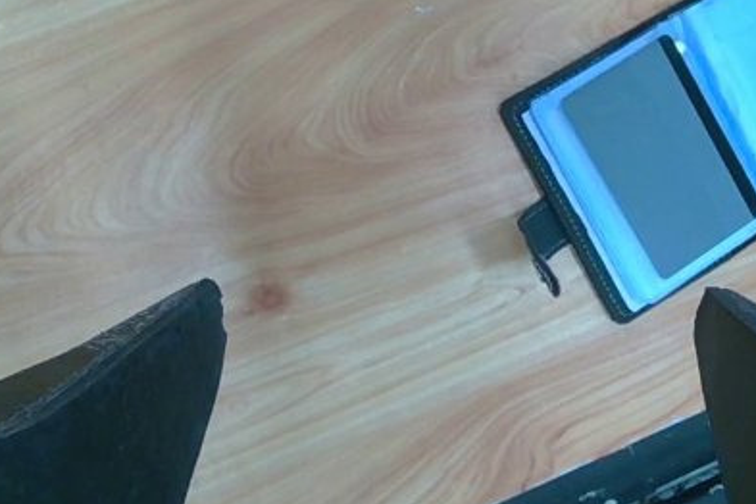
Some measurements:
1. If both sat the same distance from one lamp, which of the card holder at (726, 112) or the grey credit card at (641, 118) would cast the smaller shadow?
The grey credit card
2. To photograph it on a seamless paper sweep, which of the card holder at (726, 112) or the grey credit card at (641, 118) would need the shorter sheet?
The grey credit card
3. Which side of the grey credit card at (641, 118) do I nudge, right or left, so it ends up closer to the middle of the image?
Right
